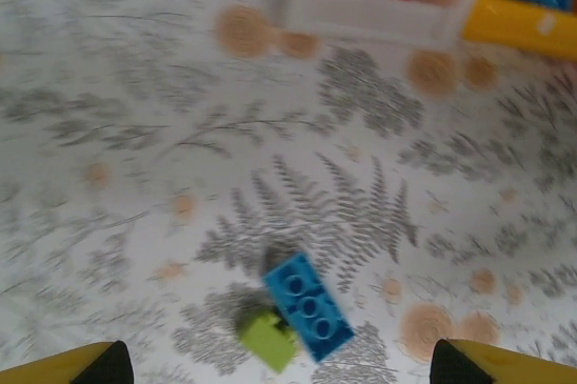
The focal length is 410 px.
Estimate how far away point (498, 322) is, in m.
0.301
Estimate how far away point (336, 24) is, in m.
0.268
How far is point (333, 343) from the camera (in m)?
0.257
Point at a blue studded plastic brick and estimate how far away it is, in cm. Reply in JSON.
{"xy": [307, 308], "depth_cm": 25.6}
